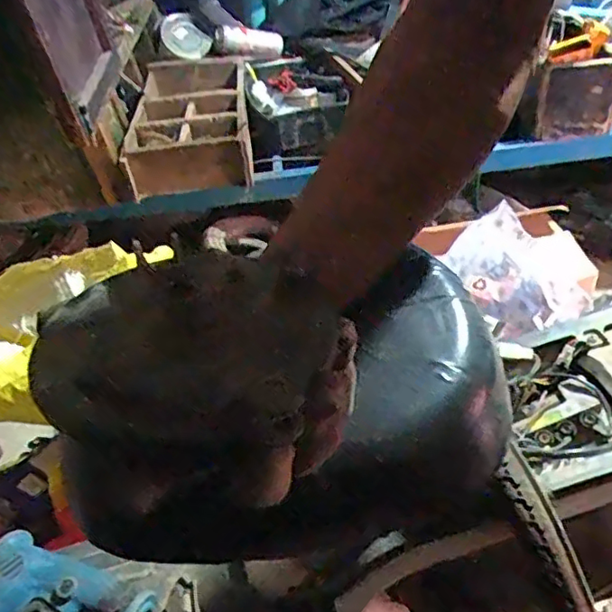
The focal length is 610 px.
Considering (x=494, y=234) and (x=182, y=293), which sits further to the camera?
(x=494, y=234)

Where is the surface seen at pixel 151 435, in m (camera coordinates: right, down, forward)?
(-0.090, 0.075, 0.353)

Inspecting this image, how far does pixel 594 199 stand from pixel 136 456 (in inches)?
59.19

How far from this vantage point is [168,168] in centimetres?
117.5

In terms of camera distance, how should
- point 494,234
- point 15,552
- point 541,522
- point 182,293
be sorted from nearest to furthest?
point 182,293
point 541,522
point 15,552
point 494,234

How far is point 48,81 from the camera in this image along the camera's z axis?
32.47 inches

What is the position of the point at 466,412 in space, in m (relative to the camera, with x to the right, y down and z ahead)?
(0.091, 0.060, 0.346)

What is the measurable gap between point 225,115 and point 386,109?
0.96 meters

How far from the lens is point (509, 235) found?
3.535 feet

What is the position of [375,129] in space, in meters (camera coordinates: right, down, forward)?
(0.045, -0.112, 0.389)

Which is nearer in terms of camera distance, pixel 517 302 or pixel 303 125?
pixel 517 302

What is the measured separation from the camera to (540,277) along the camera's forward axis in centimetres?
110.3

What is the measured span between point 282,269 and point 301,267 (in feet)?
0.04

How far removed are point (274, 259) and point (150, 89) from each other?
3.938 feet

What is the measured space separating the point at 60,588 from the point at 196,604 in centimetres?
12.7

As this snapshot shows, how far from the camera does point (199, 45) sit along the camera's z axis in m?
1.54

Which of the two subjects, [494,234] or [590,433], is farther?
[494,234]

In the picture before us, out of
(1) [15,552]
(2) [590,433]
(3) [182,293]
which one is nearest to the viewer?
(3) [182,293]

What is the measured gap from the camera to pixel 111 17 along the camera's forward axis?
1.49m

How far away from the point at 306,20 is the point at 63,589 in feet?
6.12

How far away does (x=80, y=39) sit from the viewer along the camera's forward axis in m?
1.05

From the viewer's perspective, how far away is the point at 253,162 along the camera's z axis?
1.27m

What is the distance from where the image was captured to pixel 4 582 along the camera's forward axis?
0.57m
